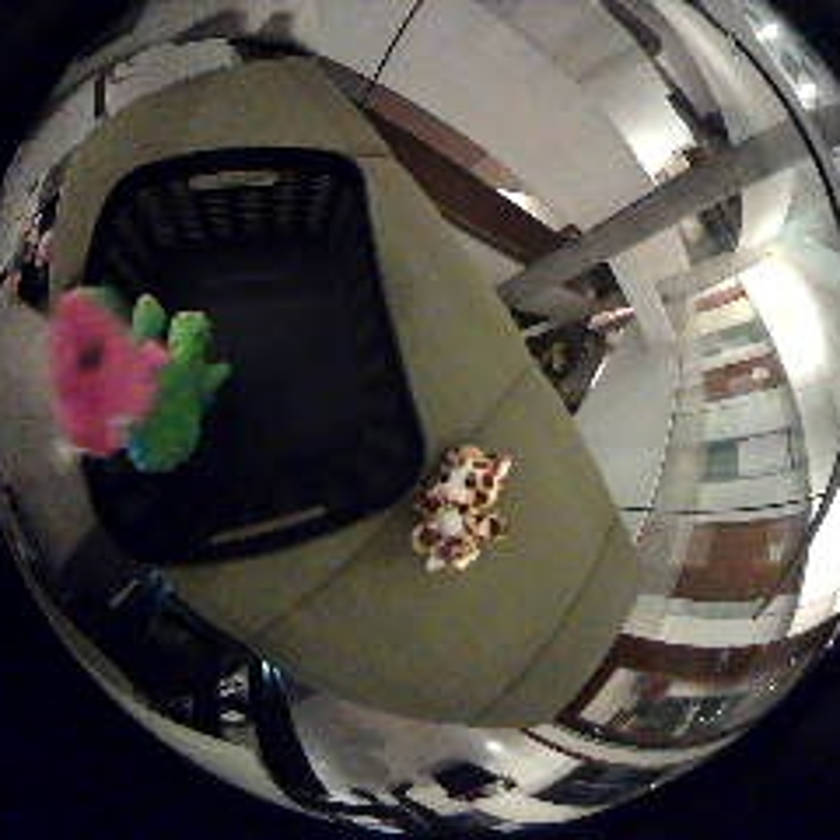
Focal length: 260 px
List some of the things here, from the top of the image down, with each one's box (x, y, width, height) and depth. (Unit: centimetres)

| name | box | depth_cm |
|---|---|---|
| black plastic basket | [84, 150, 340, 414] | 29.5 |
| spotted giraffe plush toy | [413, 444, 101, 130] | 31.1 |

